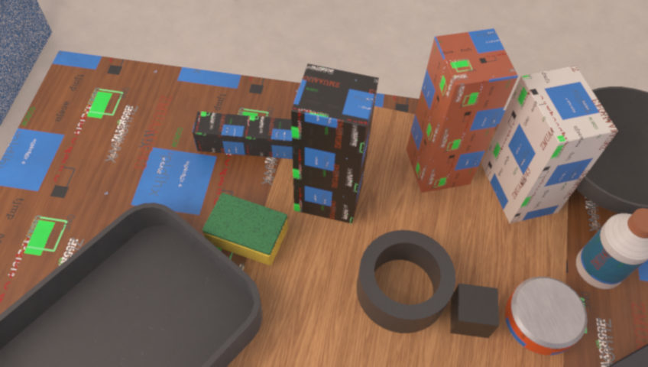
Estimate the distance between the camera and the box @ (331,141). (in inches) Format: JSON
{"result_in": 24.6}
Is the distance from the camera to point (604,11) greater than the distance to point (626,194)? Format: JSON
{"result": true}
Distance, the cube @ (474,310) to point (604,27) (inches)? Format: JSON
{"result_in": 68.8}
Can you tell how far the cube @ (474,310) is from the camera (inches)? Format: JSON
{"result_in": 26.1}
i need the depth for point (179,251)
(in inches) Format: JSON
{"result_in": 28.9}
Quick one: depth of the sponge @ (246,228) (inches)? Format: JSON
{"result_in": 28.2}
